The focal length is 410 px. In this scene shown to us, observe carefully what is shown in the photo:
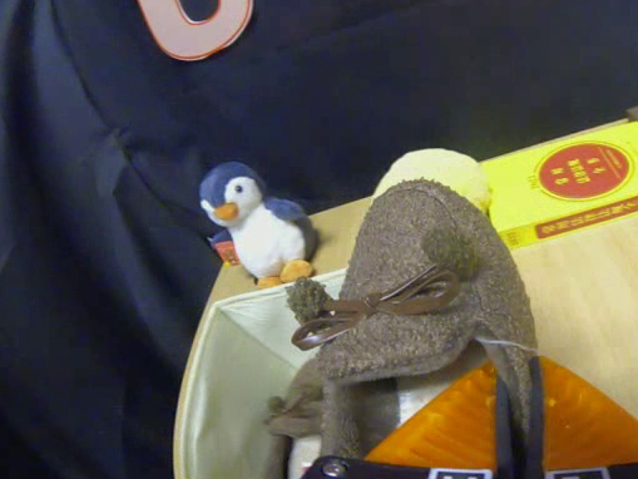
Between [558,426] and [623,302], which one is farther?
[623,302]

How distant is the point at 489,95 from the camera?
0.617 m

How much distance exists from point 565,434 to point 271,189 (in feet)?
2.944

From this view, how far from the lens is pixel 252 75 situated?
734 millimetres

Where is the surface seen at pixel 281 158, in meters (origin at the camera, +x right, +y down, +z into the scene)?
(-0.087, -0.187, 0.865)

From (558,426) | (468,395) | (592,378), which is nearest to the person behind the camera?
(558,426)

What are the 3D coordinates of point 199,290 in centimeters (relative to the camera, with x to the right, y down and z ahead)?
(-34.1, 15.7, 109.6)

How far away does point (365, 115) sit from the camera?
0.724 m

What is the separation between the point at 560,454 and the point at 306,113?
0.767 m

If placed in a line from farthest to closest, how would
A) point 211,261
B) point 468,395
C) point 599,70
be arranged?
1. point 211,261
2. point 599,70
3. point 468,395

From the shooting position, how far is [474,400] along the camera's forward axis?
0.109 metres

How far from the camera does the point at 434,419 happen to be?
0.339ft

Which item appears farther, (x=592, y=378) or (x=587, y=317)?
(x=587, y=317)

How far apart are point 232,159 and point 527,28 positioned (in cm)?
67.8

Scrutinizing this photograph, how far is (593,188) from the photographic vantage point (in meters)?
0.410

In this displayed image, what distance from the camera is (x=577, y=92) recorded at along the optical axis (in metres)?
0.554

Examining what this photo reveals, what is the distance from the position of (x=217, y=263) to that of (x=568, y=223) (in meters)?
0.919

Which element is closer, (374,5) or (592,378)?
(592,378)

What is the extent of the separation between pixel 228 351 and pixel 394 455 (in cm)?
33.8

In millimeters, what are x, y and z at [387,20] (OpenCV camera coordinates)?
(77, -398, 577)

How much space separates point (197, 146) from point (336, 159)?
1.164 ft

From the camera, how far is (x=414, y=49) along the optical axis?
1.971 feet

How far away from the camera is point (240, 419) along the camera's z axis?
1.199 feet
